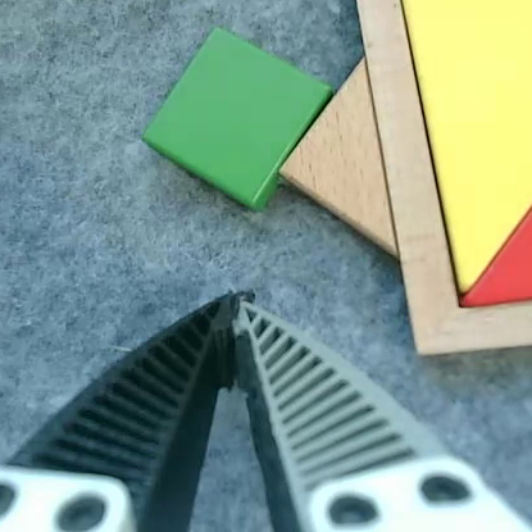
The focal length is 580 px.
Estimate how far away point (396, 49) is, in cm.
13.3
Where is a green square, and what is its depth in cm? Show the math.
Pixel: (240, 108)
Edge pixels: (200, 176), (272, 55)
Size in pixels = √((272 - 200)² + (176 - 55)²) = 141 px
Physical size ≈ 3.4 cm
Depth = focal length × physical size / size in pixels = 580 × 3.4 / 141 = 14.0 cm
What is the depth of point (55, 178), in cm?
16.4
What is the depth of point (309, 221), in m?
0.142
